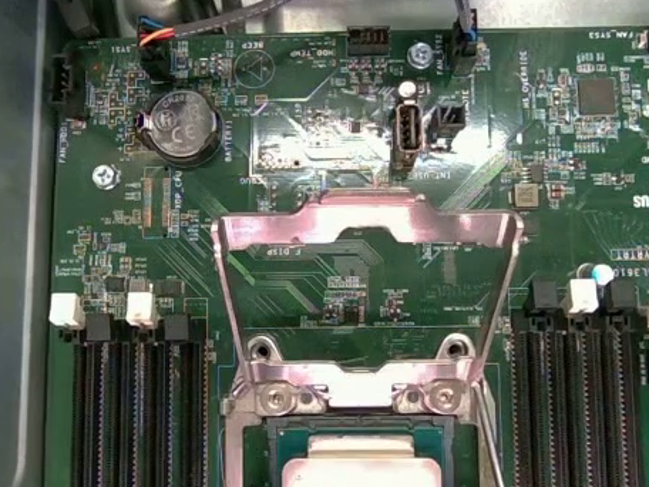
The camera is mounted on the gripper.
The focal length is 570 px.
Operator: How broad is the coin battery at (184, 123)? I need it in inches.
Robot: Roughly 0.8 inches.
